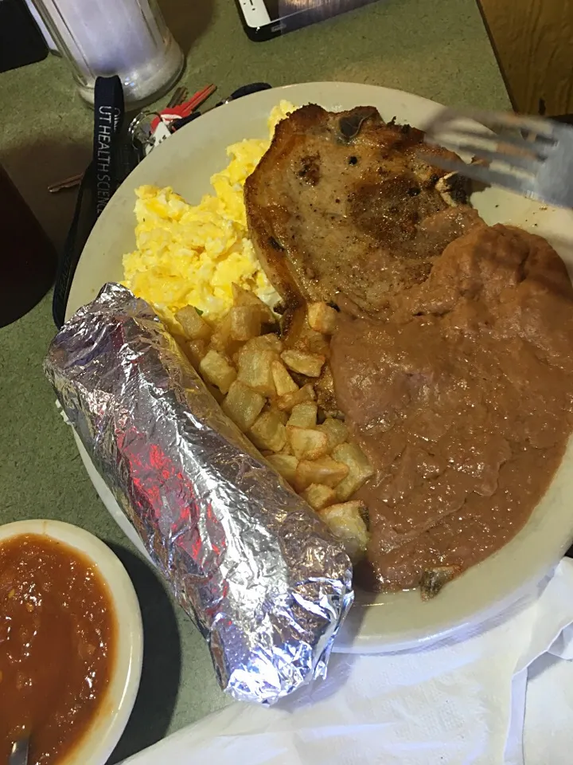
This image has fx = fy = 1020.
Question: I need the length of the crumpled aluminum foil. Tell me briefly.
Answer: Probably 6.4 in.

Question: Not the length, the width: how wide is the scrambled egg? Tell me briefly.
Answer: 3.1 in wide.

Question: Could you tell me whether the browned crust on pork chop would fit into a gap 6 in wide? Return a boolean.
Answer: True

